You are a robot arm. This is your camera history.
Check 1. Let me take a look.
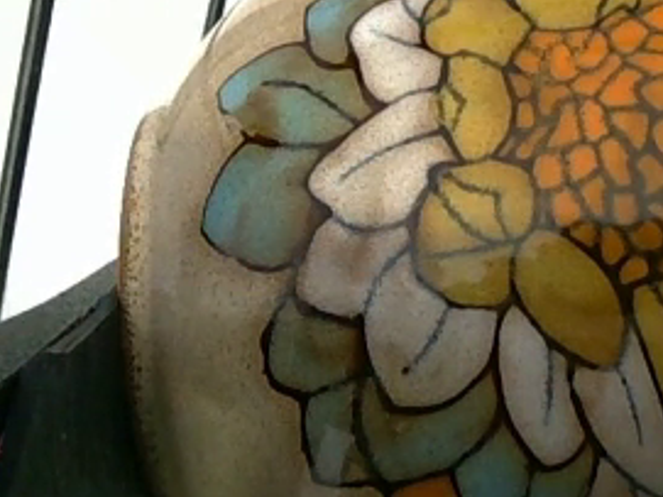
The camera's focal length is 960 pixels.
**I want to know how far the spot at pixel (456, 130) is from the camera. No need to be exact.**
Around 91 millimetres.

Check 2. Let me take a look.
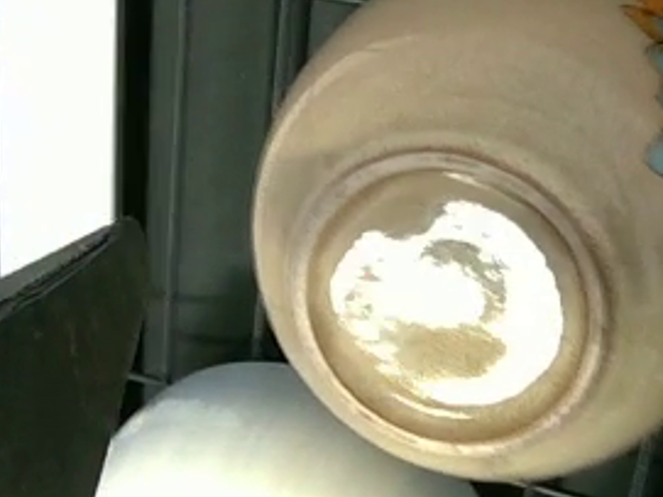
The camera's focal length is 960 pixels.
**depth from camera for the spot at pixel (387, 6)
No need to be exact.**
Around 187 millimetres.

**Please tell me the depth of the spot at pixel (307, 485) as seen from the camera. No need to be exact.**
It's 228 millimetres away.

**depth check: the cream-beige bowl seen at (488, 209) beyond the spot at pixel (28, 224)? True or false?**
False

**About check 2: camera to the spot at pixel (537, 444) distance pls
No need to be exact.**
That's 176 millimetres.

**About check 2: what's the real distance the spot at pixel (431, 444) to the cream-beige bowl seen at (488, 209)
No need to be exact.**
Just about 49 millimetres.

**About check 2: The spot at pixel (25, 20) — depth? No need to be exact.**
300 millimetres, roughly.

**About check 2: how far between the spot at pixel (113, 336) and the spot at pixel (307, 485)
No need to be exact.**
Around 100 millimetres.

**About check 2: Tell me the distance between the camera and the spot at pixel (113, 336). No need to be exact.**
141 millimetres.

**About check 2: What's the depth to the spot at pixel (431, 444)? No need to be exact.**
182 millimetres, roughly.

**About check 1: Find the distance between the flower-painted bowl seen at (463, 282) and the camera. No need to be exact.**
88 millimetres from the camera.

